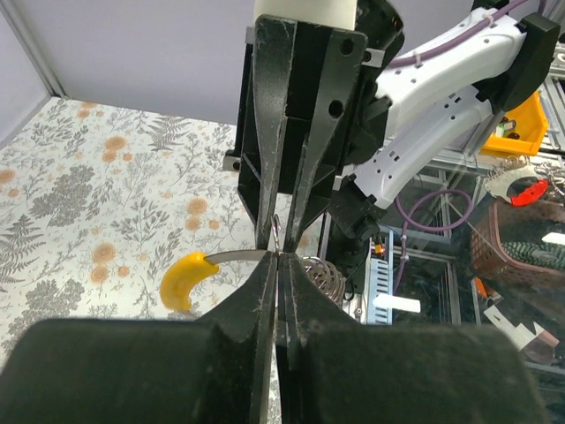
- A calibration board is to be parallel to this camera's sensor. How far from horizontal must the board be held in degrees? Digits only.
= 36
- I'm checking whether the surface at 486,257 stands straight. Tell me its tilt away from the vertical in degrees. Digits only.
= 85
